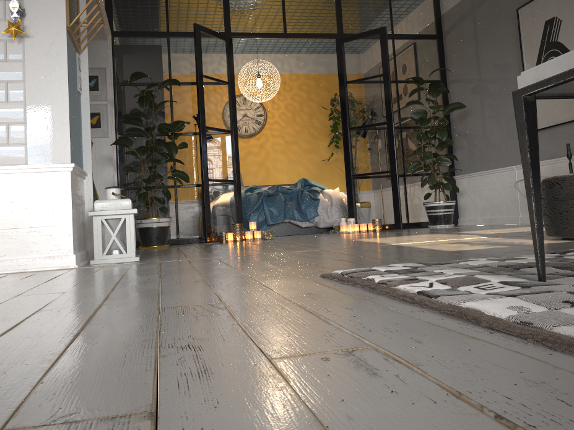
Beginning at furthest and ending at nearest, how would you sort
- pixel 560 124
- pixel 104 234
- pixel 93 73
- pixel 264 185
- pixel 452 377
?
pixel 264 185 → pixel 93 73 → pixel 560 124 → pixel 104 234 → pixel 452 377

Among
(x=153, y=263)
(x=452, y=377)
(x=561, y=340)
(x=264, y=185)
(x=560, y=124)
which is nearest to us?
(x=452, y=377)

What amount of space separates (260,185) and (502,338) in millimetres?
8114

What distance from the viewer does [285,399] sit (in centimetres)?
62

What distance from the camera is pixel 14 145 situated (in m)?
3.04

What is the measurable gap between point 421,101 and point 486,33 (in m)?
1.11

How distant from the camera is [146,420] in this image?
584mm

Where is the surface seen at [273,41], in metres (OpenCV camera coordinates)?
(-0.21, -2.70, 8.37)

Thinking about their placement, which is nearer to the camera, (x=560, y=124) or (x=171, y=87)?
(x=560, y=124)

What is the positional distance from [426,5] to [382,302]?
6353 mm

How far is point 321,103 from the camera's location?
9.16 meters

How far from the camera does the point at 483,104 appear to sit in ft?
19.8

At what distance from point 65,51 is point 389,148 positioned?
390 cm

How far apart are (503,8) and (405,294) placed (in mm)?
5273

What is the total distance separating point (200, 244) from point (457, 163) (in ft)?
10.7

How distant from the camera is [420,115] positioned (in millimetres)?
5911

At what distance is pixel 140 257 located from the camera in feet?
12.5

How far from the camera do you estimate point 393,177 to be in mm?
6121

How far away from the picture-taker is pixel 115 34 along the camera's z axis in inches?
231

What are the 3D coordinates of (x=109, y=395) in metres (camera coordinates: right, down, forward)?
(-0.22, 0.22, 0.68)

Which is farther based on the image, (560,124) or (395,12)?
(395,12)

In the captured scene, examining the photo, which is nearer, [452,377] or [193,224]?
[452,377]

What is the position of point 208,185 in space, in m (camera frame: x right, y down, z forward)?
(-0.82, -0.30, 5.66)
